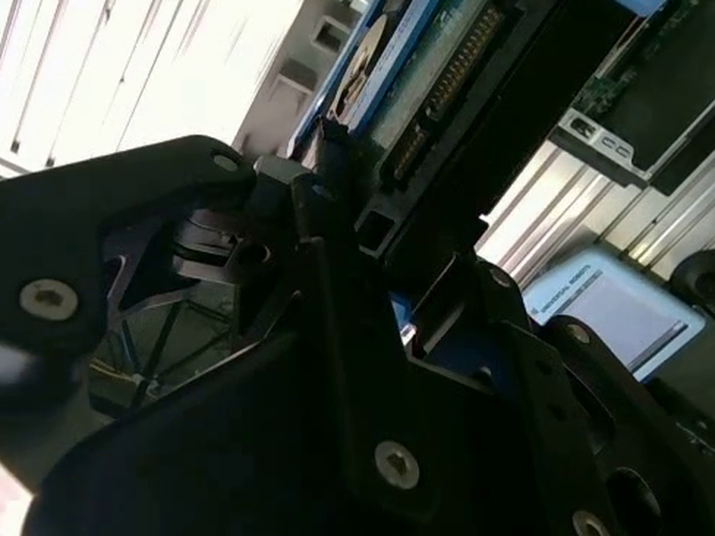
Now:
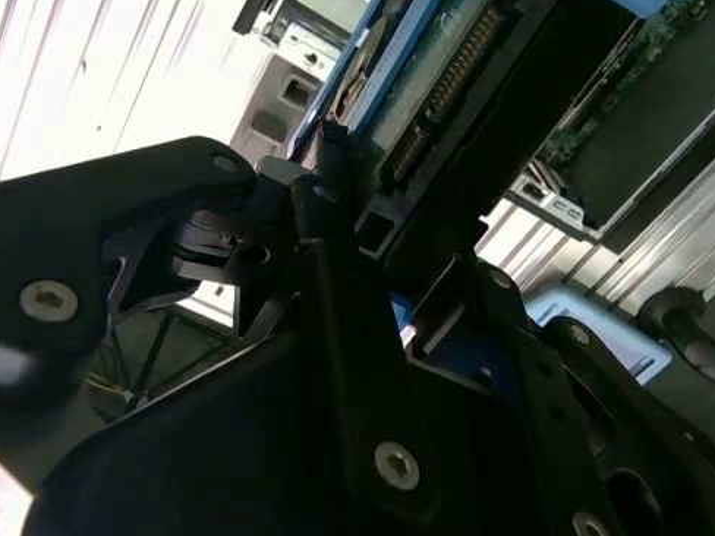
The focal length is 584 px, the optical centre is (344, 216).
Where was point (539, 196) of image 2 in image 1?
[588, 132]
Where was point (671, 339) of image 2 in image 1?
[705, 303]
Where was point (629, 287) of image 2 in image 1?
[662, 250]
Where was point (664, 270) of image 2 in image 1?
[698, 231]
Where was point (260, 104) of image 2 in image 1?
[291, 50]
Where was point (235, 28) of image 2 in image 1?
out of view
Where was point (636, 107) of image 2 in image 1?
[680, 51]
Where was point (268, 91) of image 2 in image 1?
[301, 34]
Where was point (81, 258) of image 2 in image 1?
on the gripper
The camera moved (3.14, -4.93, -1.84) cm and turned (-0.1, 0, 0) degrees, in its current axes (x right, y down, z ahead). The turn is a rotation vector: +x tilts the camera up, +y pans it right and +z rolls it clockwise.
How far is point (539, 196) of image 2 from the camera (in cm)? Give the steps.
In image 1: (588, 132)
Lens distortion: small
Corrected for the turn = (588, 132) rotated by (0.1, 0, 0) degrees = (588, 131)
Disparity in y = 131 − 196 = -65 px
Pixels from centre = 131 − 216 = -85 px
Depth = (focal length × move down − pixels from centre × move ahead) / disparity = (584 × (-4.93) − (-85) × (-1.84)) / (-65) = (-2879.12 − 156.4) / (-65) = -3035.52 / (-65) = 46.7 cm
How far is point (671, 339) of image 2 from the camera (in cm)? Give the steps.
In image 1: (705, 303)
Lens distortion: small
Corrected for the turn = (705, 303) rotated by (0.1, 0, 0) degrees = (705, 302)
Disparity in y = 302 − 339 = -37 px
Pixels from centre = 302 − 216 = 86 px
Depth = (focal length × move down − pixels from centre × move ahead) / disparity = (584 × (-4.93) − 86 × (-1.84)) / (-37) = (-2879.12 − (-158.24)) / (-37) = -2720.88 / (-37) = 73.5 cm
